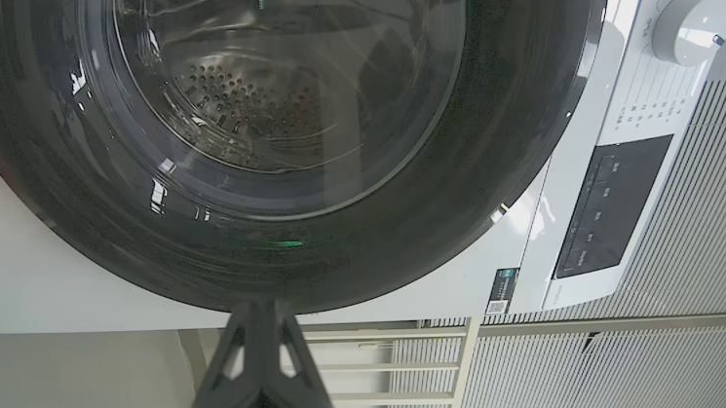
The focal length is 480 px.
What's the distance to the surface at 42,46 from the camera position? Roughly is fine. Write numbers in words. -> thirty-five centimetres
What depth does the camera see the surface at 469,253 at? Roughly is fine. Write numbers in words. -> fifty-two centimetres
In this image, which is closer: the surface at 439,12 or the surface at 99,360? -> the surface at 439,12
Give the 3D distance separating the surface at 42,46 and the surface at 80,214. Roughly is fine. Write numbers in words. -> fourteen centimetres
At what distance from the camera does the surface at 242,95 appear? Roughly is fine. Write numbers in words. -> forty-four centimetres
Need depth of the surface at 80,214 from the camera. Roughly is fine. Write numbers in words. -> forty centimetres
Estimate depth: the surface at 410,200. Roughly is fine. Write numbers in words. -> forty-five centimetres
